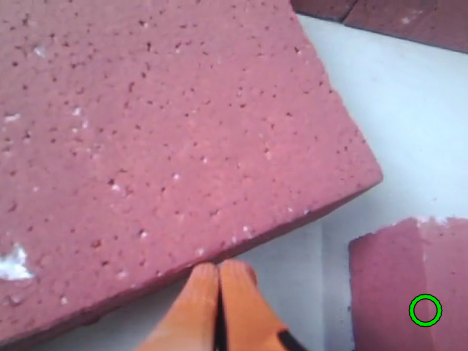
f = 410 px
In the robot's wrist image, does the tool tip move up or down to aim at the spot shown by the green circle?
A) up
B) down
B
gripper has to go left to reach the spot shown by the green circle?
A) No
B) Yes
A
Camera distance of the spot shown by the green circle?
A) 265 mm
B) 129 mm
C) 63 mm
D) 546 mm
B
